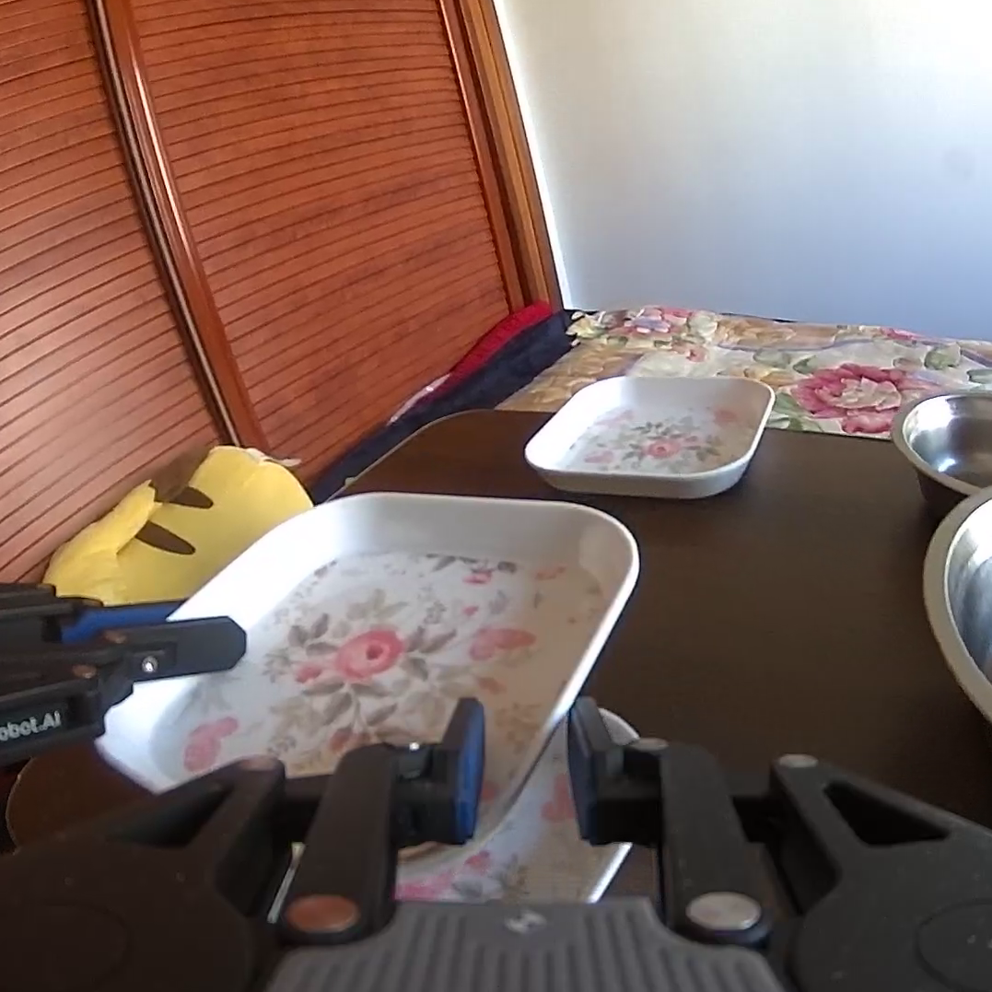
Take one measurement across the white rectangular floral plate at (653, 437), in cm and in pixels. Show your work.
True size: about 14.6 cm
Edges: (532, 437), (760, 437)
Apparent size = 760 - 532 = 228 px
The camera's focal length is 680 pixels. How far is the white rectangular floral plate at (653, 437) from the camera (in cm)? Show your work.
Distance = focal length * true size / apparent size = 680 * 14.6 / 228 = 43.5 cm
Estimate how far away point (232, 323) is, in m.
0.838
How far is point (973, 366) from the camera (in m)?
1.020
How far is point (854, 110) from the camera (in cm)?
146.0
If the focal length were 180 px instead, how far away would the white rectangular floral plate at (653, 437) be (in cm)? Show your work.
Distance = focal length * true size / apparent size = 180 * 14.6 / 228 = 11.5 cm
